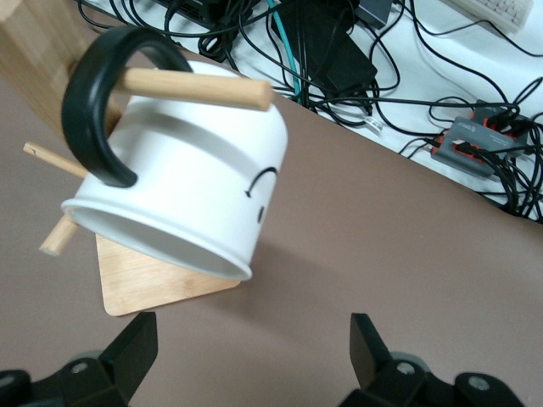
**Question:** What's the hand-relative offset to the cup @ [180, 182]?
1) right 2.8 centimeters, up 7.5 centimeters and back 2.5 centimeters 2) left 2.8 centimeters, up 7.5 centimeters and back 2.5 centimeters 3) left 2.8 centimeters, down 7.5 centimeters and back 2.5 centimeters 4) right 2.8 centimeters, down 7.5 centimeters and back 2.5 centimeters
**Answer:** 2

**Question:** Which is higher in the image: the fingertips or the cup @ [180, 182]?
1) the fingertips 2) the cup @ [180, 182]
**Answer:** 2

